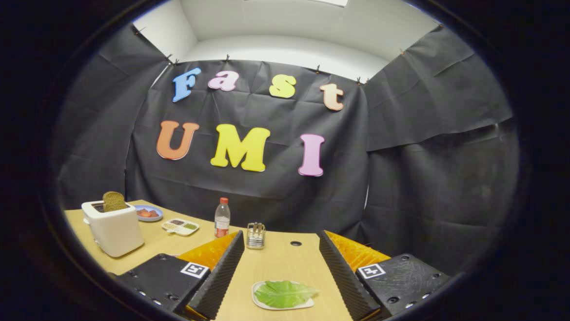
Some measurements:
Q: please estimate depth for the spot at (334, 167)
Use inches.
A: Roughly 40 inches from the viewpoint.
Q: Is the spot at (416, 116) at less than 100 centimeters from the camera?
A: Yes.
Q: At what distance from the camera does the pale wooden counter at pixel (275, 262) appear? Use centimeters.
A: 44 centimeters, roughly.
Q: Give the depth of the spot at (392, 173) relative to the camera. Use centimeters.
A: The camera is 77 centimeters from the spot at (392, 173).
